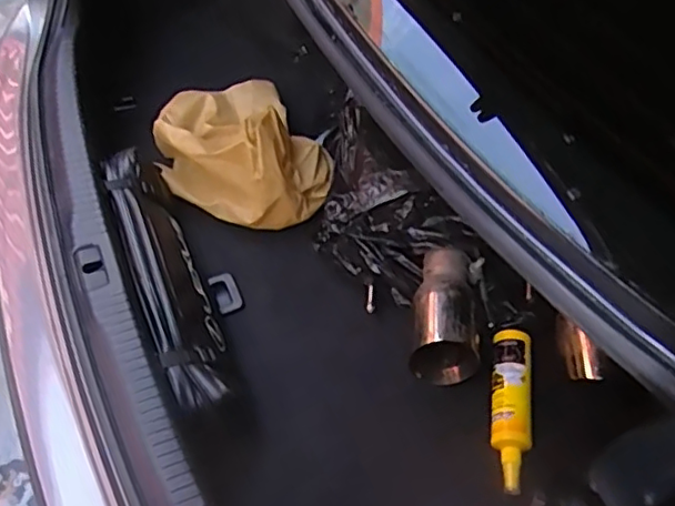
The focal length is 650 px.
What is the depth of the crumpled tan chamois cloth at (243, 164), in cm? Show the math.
Edges: (156, 164), (333, 164)
True size ≈ 30.5 cm
Apparent size = 333 - 156 = 177 px
Distance = focal length · true size / apparent size = 650 · 30.5 / 177 = 112.0 cm
